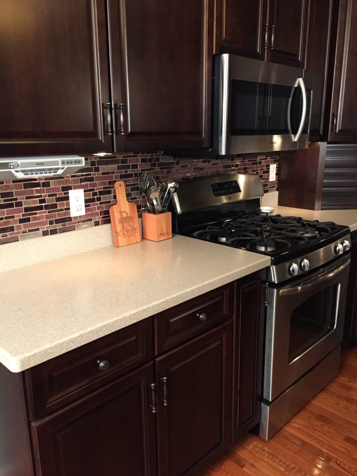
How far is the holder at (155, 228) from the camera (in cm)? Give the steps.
Opposite edges: (142, 226), (171, 226)
Actual span ≈ 14.6 cm
Apparent span = 171 - 142 = 29 px
Focal length ≈ 400 px
Distance = focal length × actual span / apparent span = 400 × 14.6 / 29 = 201.4 cm
